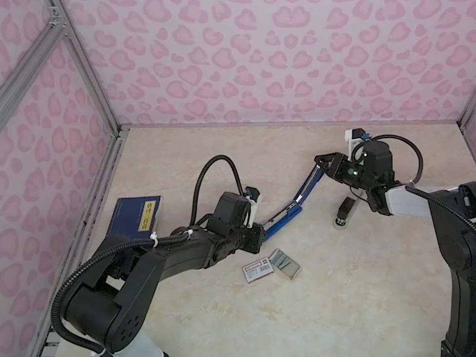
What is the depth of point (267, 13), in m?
0.97
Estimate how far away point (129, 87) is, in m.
1.14
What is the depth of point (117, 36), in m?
1.01
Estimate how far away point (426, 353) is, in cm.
80.4
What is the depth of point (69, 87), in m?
1.01
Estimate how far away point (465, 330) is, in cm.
62.5
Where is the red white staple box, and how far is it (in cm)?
(254, 271), 89.9 cm
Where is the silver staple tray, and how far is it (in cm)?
(278, 257), 92.7 cm
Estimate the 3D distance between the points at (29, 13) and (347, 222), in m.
0.93
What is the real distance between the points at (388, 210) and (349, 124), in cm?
50.9
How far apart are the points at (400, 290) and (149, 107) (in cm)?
91.8
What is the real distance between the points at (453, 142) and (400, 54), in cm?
36.0
